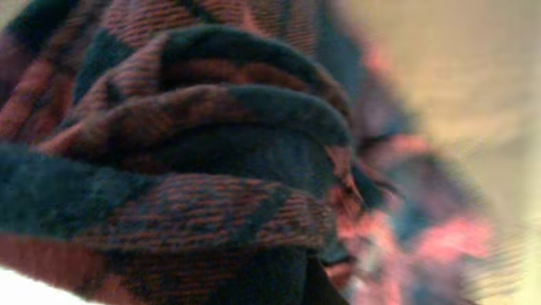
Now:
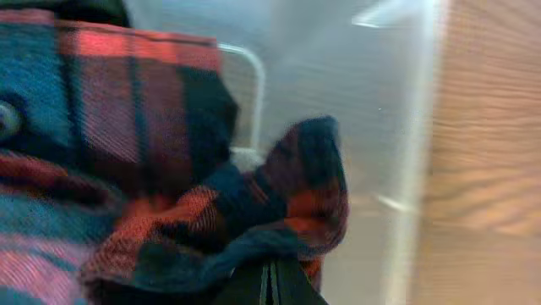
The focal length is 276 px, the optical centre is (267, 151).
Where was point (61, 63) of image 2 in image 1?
out of view
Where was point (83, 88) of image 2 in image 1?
out of view
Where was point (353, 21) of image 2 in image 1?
out of view
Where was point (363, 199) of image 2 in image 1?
out of view
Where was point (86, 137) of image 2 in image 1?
out of view
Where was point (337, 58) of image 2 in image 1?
out of view
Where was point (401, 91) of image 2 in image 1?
out of view
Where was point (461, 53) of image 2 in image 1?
out of view
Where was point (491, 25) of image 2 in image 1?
out of view
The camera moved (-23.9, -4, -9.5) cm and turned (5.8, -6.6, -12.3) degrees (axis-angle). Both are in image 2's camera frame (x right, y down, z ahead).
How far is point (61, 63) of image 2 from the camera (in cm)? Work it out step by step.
Match in image 1: out of view, so can't triangulate
Estimated depth ≈ 15.0 cm
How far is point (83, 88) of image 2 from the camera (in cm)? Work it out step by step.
Match in image 1: out of view, so can't triangulate
Estimated depth ≈ 15.5 cm
